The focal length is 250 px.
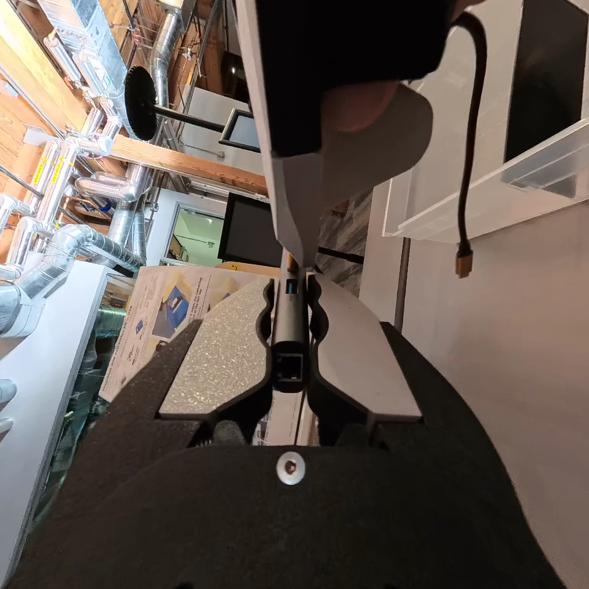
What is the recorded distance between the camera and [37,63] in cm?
188.3

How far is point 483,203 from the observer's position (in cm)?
22.5

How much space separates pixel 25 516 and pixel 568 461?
11.498ft

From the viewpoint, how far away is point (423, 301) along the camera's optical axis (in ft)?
1.23

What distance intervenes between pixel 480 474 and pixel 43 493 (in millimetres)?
4293

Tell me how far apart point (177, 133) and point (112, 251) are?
3056 mm

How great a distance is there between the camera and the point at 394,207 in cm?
33.2

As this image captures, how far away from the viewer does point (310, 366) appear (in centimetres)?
8.0

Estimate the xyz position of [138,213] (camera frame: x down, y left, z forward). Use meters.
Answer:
(-1.086, 2.108, 3.333)

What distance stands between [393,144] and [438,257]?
0.33 meters

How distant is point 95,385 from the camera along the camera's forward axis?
3295 millimetres

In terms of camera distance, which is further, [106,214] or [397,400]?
[106,214]

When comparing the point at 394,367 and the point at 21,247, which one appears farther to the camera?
the point at 21,247

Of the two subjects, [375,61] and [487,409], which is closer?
[375,61]

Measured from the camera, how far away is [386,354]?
0.265 ft

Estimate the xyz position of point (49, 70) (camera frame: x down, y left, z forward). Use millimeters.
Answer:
(-1806, 1969, 1988)

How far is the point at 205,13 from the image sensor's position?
16.178ft

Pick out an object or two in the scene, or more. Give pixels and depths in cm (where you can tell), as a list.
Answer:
- clear bin (478, 207)
- blue port (290, 284): 11.1 cm
- slim grey USB hub (288, 331): 8.8 cm
